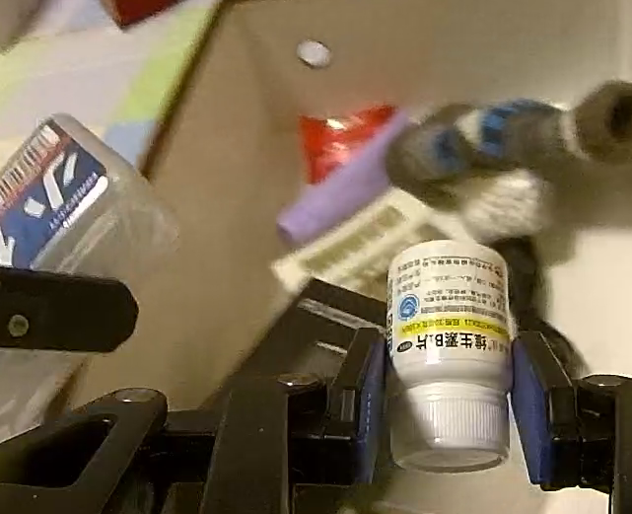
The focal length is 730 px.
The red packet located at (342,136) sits 45 centimeters from the camera.
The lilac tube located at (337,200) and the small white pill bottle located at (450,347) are 29 centimeters apart.
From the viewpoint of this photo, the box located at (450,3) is 41 centimeters away.
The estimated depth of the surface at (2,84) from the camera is 67 centimeters.
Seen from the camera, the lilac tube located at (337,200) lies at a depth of 41 centimeters.
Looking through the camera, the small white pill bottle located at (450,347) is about 13 centimeters away.
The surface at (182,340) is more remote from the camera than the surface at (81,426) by 25 centimeters.
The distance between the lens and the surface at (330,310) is 33 centimeters.
